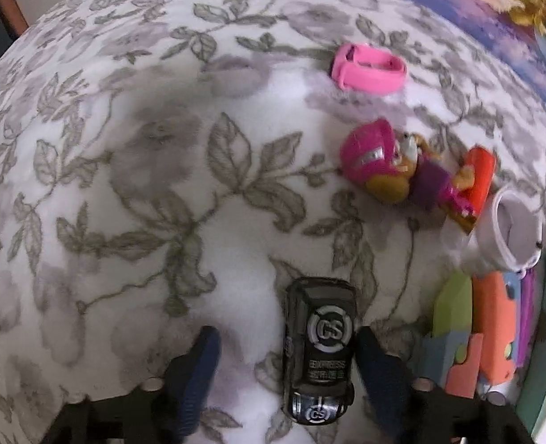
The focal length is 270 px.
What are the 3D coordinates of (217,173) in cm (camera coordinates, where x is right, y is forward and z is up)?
(-3.0, 14.5, 2.7)

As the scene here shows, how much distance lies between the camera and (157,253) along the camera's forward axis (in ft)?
0.433

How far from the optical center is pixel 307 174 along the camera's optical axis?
5.79 inches

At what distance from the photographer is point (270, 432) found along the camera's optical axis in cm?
10.8

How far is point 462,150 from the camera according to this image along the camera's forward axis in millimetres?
160

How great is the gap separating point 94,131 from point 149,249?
10.0cm

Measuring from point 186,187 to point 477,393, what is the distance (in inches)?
8.35

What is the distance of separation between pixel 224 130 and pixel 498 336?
0.656ft

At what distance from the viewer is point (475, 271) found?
0.444 feet

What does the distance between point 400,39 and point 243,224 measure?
0.226 meters

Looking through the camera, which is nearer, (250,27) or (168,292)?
(168,292)

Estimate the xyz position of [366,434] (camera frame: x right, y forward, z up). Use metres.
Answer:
(0.050, 0.108, -0.112)

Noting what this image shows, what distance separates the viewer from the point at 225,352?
0.120 metres

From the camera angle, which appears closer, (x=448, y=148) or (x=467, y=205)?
(x=467, y=205)

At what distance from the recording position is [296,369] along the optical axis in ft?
0.331

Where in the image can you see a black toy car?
(321,350)

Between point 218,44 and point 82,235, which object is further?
point 218,44

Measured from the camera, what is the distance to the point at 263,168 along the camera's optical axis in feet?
0.482
